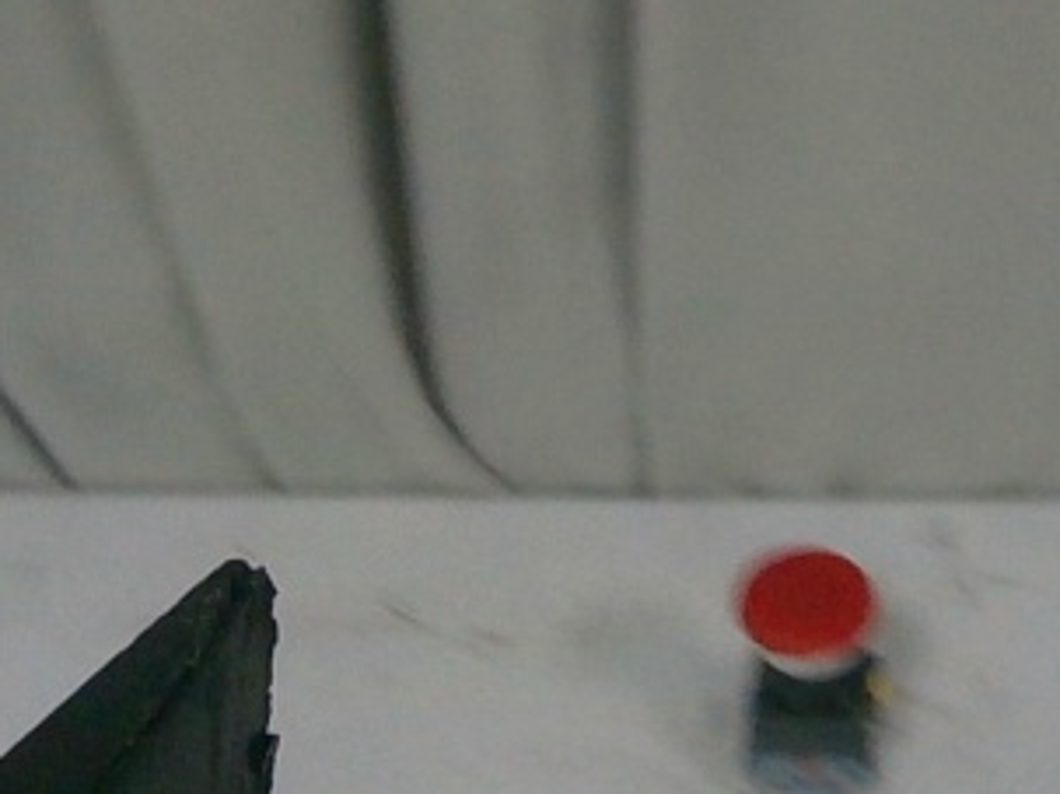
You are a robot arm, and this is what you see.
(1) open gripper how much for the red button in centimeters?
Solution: 3.7 centimetres
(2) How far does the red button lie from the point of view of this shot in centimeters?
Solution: 37.1 centimetres
